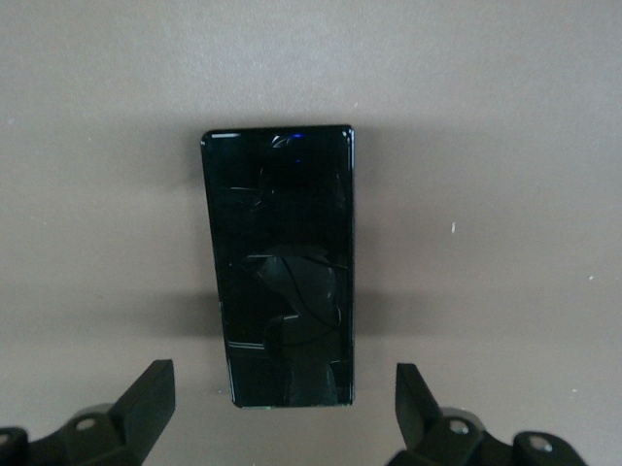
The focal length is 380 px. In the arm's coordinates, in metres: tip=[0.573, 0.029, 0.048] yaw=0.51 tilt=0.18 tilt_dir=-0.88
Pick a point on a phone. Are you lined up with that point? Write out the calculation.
Phone: pixel (280, 262)
Spot straight below the gripper: (289, 329)
Error right in the picture ≈ -0.004 m
Error up in the picture ≈ 0.038 m
Picture right, in the arm's axes = (cos(yaw), sin(yaw)) = (cos(0.51), sin(0.51)) = (0.873, 0.488)
Picture up, in the arm's axes = (-sin(yaw), cos(yaw)) = (-0.488, 0.873)
Move = error right · picture right + error up · picture up = -0.004 · (0.873, 0.488) + 0.038 · (-0.488, 0.873) = (-0.022, 0.031) m
New position = tip + move = (0.573, 0.029) + (-0.022, 0.031) = (0.551, 0.060) m
Length of the move = √((-0.022)² + 0.031²) = 0.038 m
Lined up (within 0.02 m)? 0.038 ≥ 0.02, so no
